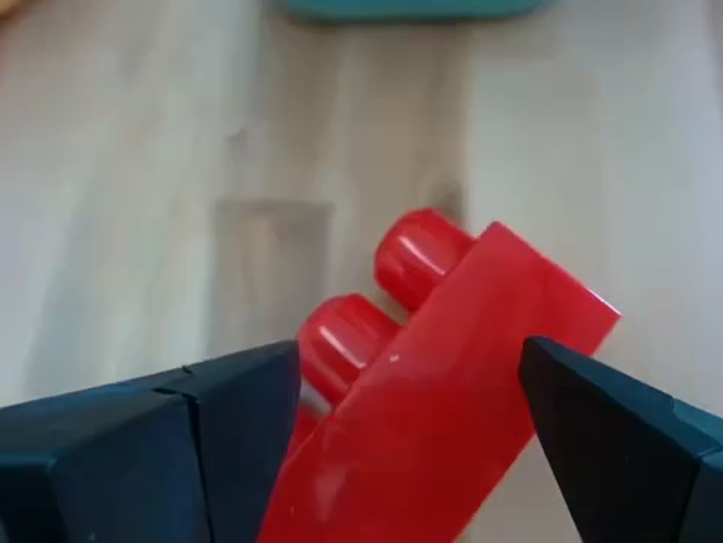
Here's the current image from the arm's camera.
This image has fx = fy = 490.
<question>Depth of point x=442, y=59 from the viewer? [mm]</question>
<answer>178 mm from the camera.</answer>
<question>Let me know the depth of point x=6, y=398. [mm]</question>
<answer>Roughly 147 mm.</answer>
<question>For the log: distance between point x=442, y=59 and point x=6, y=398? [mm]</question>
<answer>I'd say 182 mm.</answer>
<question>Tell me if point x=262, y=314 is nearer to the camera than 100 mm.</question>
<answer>no</answer>
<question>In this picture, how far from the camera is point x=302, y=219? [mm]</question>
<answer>Around 161 mm.</answer>
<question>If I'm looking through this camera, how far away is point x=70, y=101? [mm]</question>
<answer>Looks like 180 mm.</answer>
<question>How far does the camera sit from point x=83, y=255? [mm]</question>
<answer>161 mm or so.</answer>
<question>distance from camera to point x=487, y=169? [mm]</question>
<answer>Roughly 163 mm from the viewpoint.</answer>
